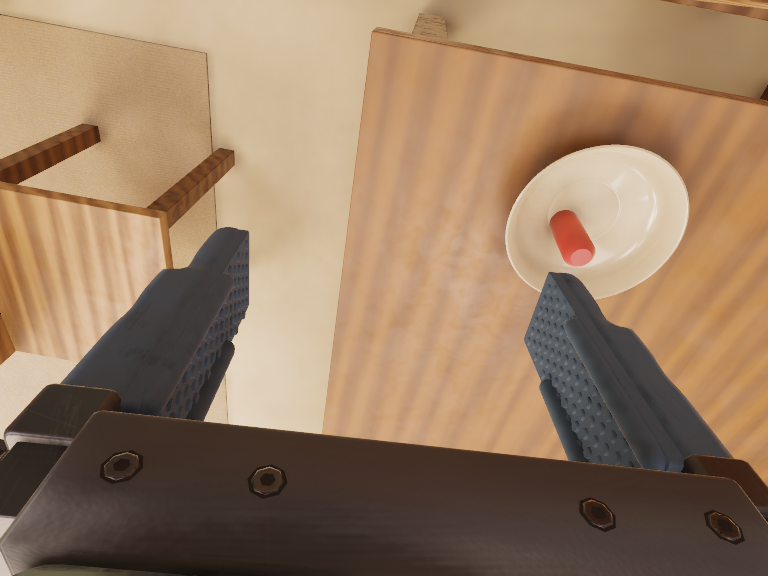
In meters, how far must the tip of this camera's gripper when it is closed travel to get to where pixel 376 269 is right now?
0.45

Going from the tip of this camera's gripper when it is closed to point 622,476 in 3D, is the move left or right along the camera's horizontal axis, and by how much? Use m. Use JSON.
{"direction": "right", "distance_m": 0.031}

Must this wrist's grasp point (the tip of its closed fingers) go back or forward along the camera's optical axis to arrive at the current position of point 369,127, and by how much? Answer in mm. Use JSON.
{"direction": "forward", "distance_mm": 343}

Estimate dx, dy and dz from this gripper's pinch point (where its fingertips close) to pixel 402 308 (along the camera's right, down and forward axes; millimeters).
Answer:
(21, 28, 475)

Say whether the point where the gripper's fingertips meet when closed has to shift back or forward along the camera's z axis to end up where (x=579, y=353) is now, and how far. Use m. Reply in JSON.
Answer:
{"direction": "back", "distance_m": 0.036}

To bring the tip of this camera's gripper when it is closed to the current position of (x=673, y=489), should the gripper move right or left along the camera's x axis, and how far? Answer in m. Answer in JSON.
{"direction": "right", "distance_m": 0.038}

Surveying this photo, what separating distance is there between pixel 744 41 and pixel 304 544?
1.41 m

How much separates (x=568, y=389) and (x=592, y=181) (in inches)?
17.21

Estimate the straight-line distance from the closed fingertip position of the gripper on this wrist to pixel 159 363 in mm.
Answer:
82

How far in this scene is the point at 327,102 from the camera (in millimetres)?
1201

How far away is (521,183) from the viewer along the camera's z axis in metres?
0.52

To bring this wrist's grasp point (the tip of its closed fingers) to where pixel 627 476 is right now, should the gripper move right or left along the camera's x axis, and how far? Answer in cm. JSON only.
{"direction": "right", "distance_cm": 3.2}

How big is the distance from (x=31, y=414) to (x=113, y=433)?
0.02 meters

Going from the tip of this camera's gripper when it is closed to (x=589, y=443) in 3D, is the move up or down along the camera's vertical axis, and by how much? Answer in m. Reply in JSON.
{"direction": "down", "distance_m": 0.038}

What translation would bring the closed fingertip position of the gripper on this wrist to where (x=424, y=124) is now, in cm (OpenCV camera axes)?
(3.9, -17.2, 33.6)

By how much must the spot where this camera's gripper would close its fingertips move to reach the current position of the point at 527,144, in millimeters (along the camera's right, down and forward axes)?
(148, -152, 338)

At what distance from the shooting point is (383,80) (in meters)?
0.47

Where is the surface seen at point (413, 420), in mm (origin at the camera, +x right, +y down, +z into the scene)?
(48, 215, 755)

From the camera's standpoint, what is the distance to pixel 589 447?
0.369 ft

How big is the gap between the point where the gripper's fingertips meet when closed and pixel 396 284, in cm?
45.4
